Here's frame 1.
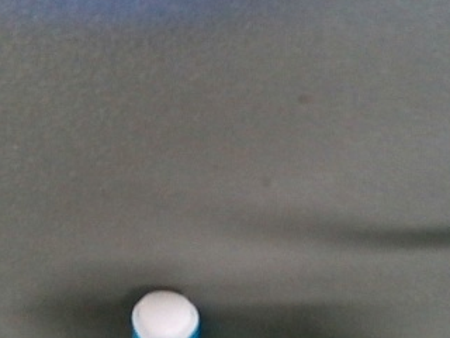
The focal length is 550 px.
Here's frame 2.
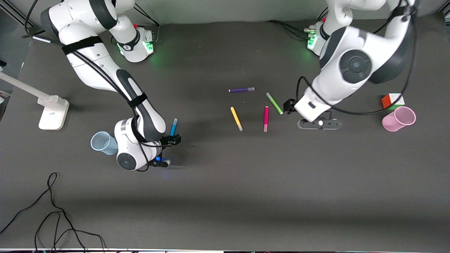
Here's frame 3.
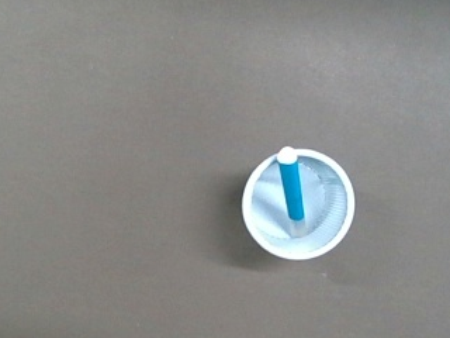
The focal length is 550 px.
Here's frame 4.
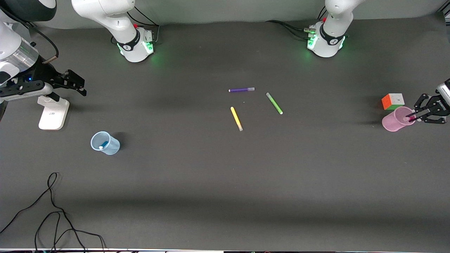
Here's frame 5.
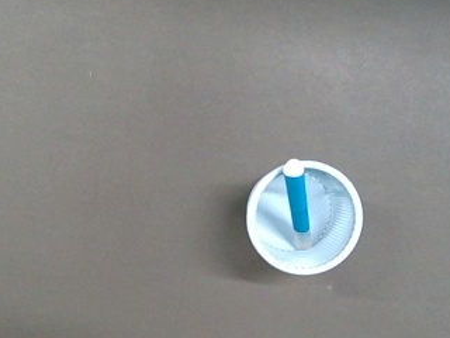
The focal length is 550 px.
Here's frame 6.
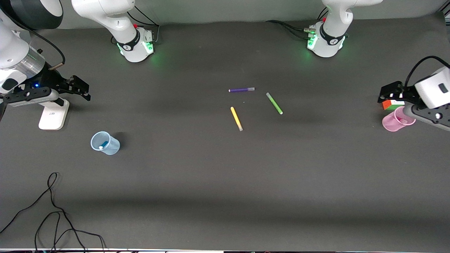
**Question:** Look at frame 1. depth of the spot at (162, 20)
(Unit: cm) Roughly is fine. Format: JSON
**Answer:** {"value_cm": 8}

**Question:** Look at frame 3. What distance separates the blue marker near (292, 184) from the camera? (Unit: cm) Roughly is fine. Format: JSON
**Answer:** {"value_cm": 45}

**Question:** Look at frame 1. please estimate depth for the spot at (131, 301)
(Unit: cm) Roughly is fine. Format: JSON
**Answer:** {"value_cm": 12}

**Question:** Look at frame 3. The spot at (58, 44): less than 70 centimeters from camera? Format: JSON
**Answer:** {"value": true}

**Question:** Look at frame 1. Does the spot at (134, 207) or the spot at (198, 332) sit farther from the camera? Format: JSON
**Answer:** {"value": "spot at (198, 332)"}

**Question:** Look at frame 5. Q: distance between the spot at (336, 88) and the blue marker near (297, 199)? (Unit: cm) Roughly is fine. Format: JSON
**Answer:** {"value_cm": 14}

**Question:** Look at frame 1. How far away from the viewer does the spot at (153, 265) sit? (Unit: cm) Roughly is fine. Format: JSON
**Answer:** {"value_cm": 12}

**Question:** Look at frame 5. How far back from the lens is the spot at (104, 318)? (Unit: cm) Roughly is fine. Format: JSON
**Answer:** {"value_cm": 52}

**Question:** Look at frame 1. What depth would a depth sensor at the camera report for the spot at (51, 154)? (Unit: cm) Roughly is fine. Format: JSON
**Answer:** {"value_cm": 10}

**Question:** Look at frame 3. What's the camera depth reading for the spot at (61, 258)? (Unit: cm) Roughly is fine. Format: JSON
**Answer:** {"value_cm": 53}

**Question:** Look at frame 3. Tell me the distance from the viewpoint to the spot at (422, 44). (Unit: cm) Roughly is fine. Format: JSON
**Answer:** {"value_cm": 54}

